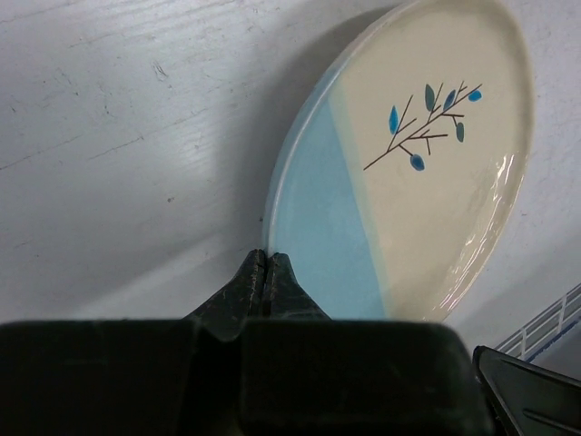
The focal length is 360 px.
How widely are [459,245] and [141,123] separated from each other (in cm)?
21.8

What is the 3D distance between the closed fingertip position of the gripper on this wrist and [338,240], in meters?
0.04

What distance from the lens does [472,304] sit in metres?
0.31

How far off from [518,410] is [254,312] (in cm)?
17.2

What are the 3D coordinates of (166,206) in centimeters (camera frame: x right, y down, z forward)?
(-5.2, -0.7, 15.8)

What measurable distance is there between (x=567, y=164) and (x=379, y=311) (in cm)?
22.0

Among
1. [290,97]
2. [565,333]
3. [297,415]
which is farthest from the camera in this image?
[565,333]

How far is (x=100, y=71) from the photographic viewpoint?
0.13m

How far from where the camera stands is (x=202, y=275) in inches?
7.06

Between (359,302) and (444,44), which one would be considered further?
(359,302)

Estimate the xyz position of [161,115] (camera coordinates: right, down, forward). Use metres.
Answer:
(-0.049, -0.042, 0.142)

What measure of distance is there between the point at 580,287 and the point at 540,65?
12.27 inches

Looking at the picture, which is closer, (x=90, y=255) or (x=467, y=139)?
(x=90, y=255)

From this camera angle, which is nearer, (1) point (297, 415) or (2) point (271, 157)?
(1) point (297, 415)

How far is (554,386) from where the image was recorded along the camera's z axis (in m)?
0.19

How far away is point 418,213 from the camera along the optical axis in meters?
0.21

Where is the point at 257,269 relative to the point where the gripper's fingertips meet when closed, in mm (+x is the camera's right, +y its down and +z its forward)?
(-4, 0, -28)

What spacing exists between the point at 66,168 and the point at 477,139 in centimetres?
21.5

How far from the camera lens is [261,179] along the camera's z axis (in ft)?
0.57

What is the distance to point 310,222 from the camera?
164 millimetres

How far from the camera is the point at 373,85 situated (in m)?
0.16

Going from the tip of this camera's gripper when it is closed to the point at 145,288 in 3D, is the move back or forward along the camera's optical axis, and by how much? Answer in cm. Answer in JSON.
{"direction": "forward", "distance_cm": 1.8}

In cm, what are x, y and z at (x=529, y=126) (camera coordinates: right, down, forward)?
(15.9, -6.1, 22.8)

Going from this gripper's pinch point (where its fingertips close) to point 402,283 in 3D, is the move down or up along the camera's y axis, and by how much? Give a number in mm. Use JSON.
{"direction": "down", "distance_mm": 23}

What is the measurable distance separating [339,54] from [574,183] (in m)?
0.28

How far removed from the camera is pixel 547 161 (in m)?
0.28

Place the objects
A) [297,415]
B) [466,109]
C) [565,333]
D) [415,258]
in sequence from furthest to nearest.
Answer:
[565,333] → [415,258] → [466,109] → [297,415]
